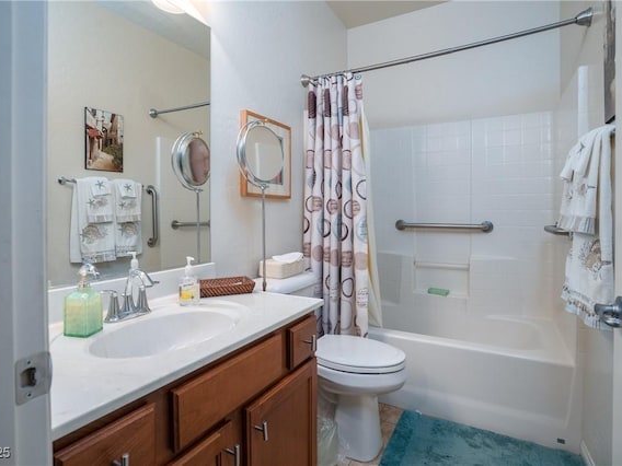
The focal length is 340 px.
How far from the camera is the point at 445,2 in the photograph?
2.53 m

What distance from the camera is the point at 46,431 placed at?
38 centimetres

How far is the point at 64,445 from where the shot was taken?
1.61ft

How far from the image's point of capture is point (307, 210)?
2030 mm

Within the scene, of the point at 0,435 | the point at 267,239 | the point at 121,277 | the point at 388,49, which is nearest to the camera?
the point at 0,435

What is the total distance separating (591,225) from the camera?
47.5 inches

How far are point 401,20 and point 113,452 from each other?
3123mm

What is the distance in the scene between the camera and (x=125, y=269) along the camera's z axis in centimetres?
110

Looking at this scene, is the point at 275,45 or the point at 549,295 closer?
the point at 275,45

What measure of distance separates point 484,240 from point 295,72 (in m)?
1.74

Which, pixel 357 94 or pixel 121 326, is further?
pixel 357 94

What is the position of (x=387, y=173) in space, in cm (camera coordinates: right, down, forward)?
(62, -49, 279)

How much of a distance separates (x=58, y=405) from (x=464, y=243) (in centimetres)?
255

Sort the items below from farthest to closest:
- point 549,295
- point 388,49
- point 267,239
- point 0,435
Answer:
1. point 388,49
2. point 549,295
3. point 267,239
4. point 0,435

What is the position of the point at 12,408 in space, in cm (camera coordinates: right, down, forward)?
(-31, 18, 34)

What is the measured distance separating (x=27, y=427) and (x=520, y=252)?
2657mm

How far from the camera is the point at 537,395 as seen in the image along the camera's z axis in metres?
1.65

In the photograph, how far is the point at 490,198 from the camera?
2.47 meters

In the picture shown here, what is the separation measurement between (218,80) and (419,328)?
216cm

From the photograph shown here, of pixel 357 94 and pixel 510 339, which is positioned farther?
pixel 510 339

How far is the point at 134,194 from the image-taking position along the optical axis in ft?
3.73

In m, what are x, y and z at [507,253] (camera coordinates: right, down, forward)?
(1.36, 0.14, 2.41)

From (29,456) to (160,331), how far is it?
2.14 feet
